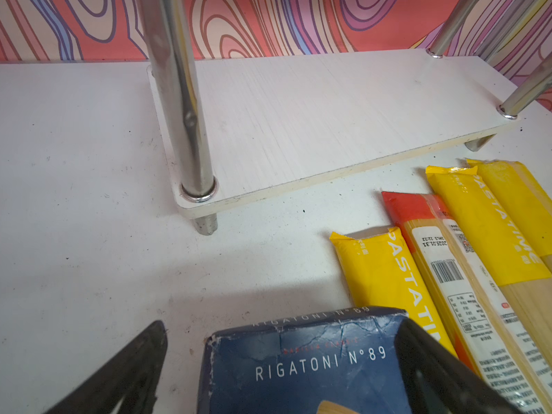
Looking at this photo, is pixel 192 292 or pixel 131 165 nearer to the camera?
pixel 192 292

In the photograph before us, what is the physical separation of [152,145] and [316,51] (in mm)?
404

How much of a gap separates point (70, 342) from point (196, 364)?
99 mm

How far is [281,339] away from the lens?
5.74 inches

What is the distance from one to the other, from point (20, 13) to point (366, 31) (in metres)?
0.597

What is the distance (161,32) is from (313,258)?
0.214 m

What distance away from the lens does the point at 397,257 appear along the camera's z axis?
0.234 m

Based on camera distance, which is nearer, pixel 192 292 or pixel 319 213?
pixel 192 292

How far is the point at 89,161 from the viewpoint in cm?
27.1

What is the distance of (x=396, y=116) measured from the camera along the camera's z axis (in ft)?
0.970

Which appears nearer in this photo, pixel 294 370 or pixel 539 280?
pixel 294 370

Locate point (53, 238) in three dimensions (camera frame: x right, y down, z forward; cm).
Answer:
(-21.0, 2.7, 22.3)

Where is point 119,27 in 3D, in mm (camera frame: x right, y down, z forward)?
(-249, -268, 367)

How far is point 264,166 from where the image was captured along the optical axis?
8.66 inches

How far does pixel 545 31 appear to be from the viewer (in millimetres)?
538

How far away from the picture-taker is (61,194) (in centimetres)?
24.6

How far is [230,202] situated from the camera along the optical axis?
0.200 metres

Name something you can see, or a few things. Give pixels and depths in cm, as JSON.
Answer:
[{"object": "rigatoni box", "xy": [304, 366], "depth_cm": 14.3}, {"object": "worktop", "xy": [53, 215], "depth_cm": 23.4}]
